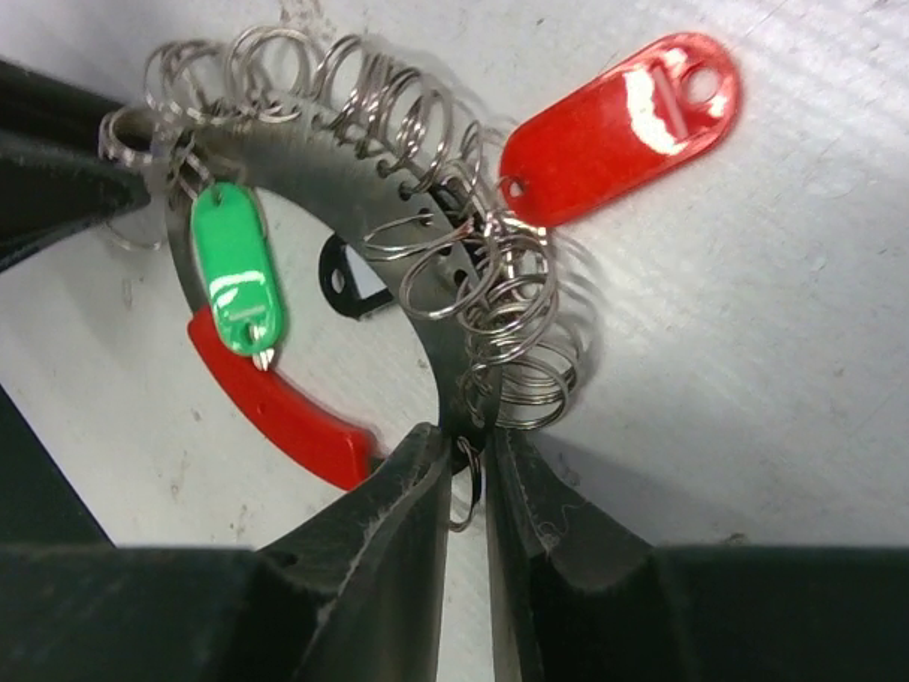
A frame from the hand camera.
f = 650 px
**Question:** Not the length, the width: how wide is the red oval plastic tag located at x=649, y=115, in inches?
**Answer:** around 0.9 in

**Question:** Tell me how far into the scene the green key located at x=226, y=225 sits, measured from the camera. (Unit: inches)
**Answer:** around 7.2 in

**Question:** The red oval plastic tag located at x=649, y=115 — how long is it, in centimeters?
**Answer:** around 4.9 cm

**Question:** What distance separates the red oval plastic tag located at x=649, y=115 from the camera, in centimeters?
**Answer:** around 11.8 cm

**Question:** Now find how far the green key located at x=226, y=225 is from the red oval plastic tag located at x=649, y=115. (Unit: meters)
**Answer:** around 0.120 m

